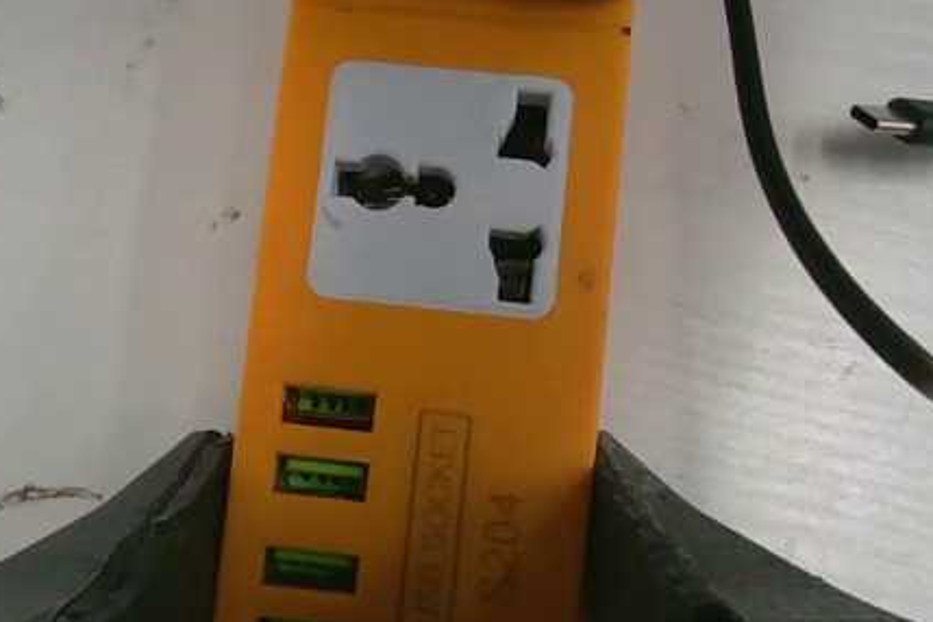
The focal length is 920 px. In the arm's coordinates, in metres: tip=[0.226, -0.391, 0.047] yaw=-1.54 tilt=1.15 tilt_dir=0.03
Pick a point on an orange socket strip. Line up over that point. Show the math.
Orange socket strip: pixel (442, 372)
Where the gripper would land: (428, 429)
Gap right in the picture ≈ 0.002 m
Gap up in the picture ≈ 0.004 m
Picture right, in the arm's axes = (cos(yaw), sin(yaw)) = (cos(-1.54), sin(-1.54)) = (0.031, -1.000)
Picture up, in the arm's axes = (-sin(yaw), cos(yaw)) = (1.000, 0.031)
Move = gap right × picture right + gap up × picture up = 0.002 × (0.031, -1.000) + 0.004 × (1.000, 0.031) = (0.004, -0.002) m
New position = tip + move = (0.226, -0.391) + (0.004, -0.002) = (0.230, -0.393) m
Length of the move = √(0.004² + (-0.002)²) = 0.004 m
Lined up already (within 0.02 m)? 0.004 < 0.02, so yes
